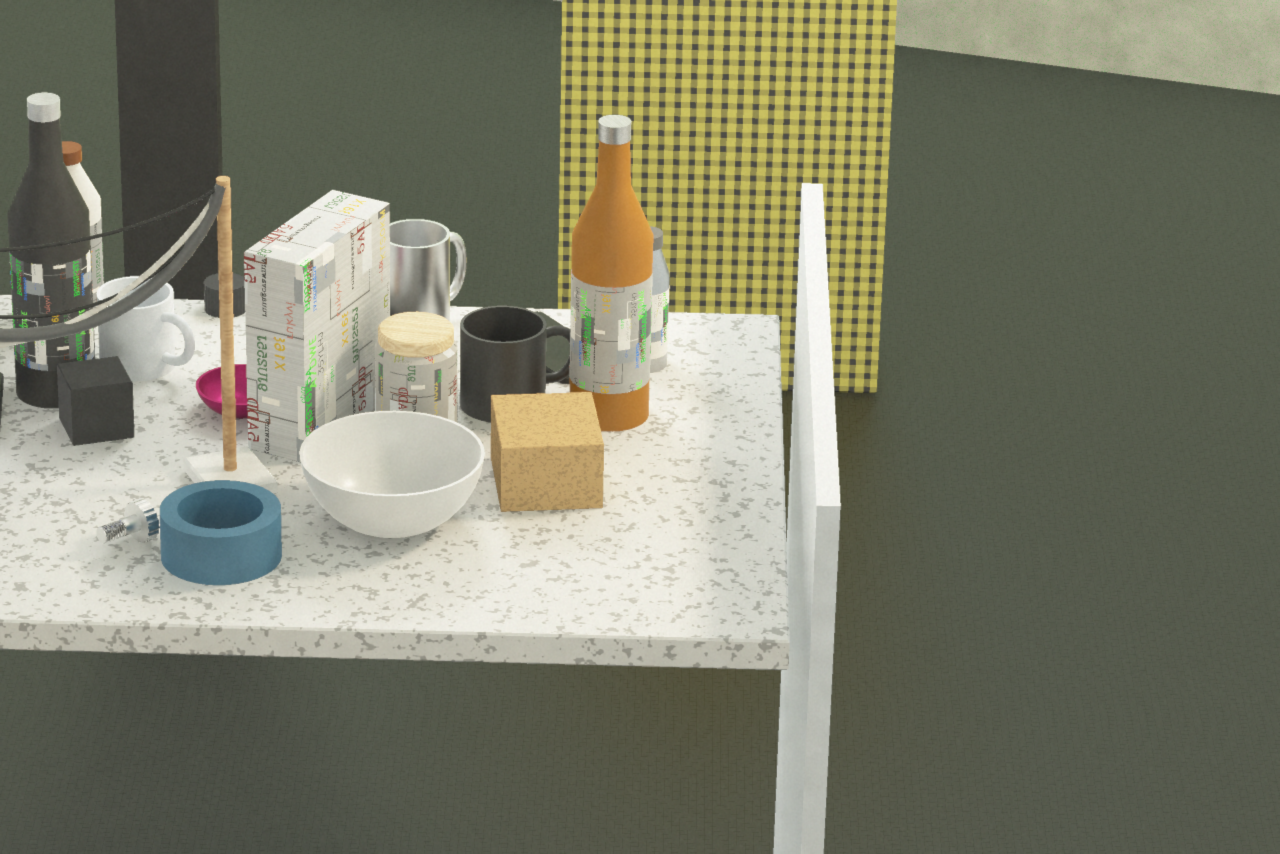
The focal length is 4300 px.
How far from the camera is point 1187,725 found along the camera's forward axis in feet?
16.648

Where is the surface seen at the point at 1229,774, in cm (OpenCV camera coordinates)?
(68.2, 40.2, 497.8)

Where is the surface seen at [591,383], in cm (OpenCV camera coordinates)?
(-4.5, -4.1, 403.3)

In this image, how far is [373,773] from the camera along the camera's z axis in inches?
194.47

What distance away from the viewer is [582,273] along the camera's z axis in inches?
157.08

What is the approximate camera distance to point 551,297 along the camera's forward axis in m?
6.084

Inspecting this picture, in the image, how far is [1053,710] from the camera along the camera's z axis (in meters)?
5.098

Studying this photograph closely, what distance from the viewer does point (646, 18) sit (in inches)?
220.05

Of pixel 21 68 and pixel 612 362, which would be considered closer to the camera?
pixel 612 362

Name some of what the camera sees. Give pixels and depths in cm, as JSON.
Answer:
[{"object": "bottle", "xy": [50, 269], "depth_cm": 400.3}, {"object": "box", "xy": [315, 319], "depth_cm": 393.3}]

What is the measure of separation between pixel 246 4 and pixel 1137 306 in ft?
5.693

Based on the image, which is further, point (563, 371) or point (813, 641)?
point (563, 371)

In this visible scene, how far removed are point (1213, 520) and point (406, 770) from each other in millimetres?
1196

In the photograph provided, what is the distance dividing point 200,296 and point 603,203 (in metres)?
1.622

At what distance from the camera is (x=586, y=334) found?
401.4 cm

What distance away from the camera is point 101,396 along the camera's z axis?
157.00 inches

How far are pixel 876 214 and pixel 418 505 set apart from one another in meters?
2.013

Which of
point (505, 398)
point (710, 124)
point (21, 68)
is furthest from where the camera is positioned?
point (21, 68)
